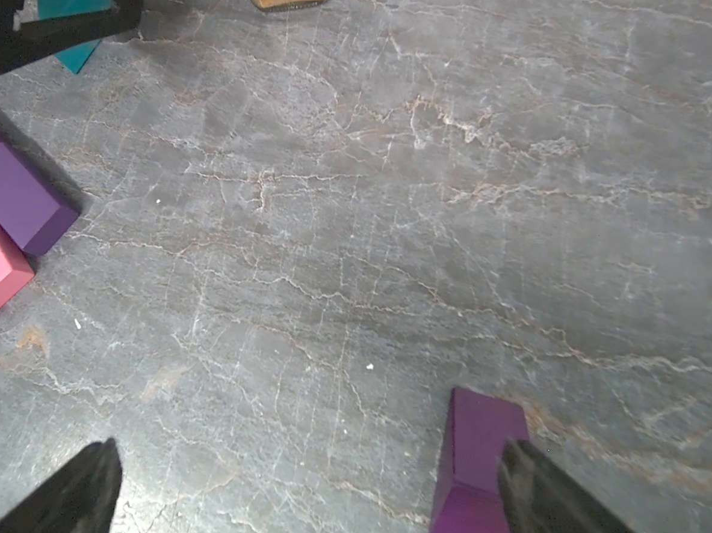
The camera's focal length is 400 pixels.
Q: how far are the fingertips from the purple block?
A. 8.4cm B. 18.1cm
A. 8.4cm
